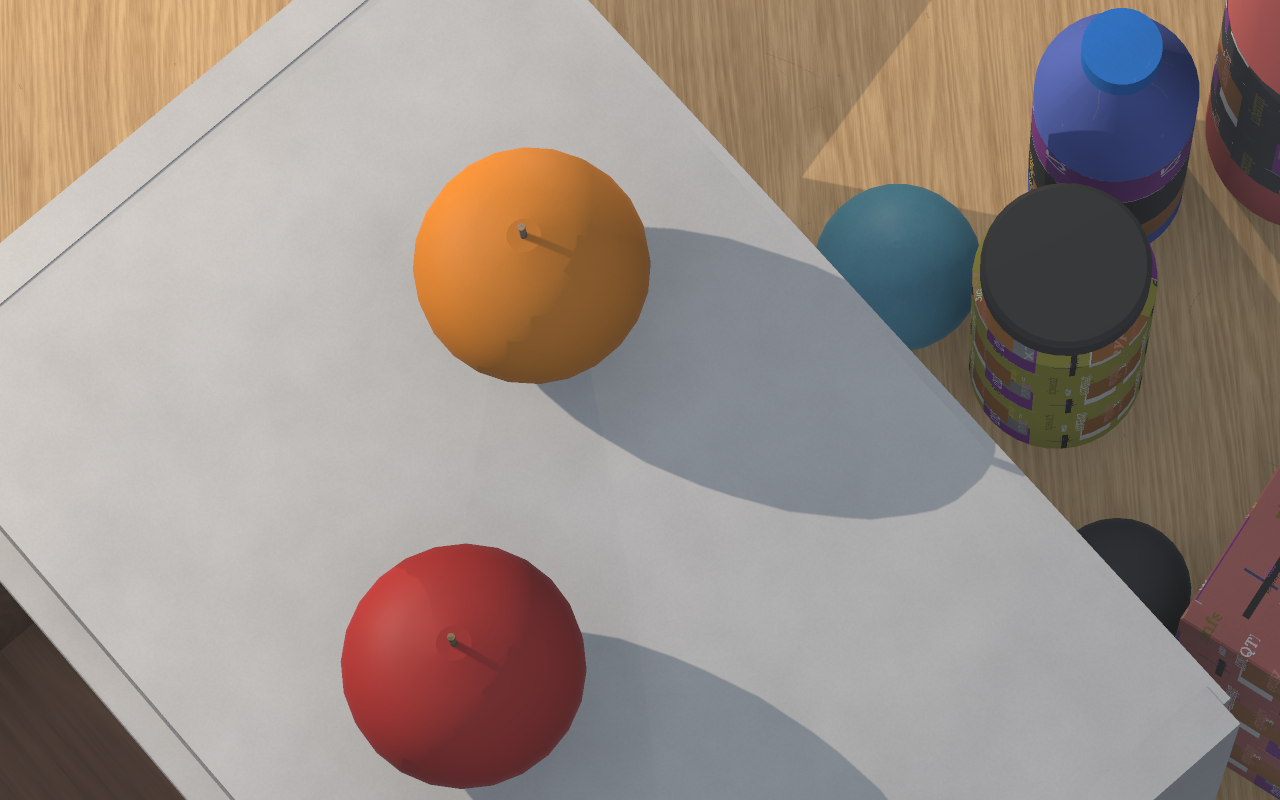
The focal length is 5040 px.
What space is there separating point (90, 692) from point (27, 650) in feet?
0.101

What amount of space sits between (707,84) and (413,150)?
33.1cm

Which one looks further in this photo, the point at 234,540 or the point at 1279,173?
the point at 1279,173

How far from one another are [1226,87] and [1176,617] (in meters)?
0.205

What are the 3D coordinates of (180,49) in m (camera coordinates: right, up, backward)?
(-0.189, 0.144, -2.071)

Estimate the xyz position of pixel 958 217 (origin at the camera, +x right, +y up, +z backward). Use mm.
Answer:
(125, 72, -1982)

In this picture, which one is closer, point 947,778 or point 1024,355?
point 947,778

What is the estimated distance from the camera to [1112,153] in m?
1.905

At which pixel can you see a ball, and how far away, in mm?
[905, 259], 1963 mm

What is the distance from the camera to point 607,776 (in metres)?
1.686

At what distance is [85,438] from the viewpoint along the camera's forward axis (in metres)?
1.725

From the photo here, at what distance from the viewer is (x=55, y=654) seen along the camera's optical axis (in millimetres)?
1990

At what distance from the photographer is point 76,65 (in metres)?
2.072

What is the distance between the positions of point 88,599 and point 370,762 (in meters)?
0.112

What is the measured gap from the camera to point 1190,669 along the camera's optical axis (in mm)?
1684

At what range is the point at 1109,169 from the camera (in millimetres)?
1913

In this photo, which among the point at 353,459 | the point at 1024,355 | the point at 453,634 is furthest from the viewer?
the point at 1024,355

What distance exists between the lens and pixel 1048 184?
6.473 ft
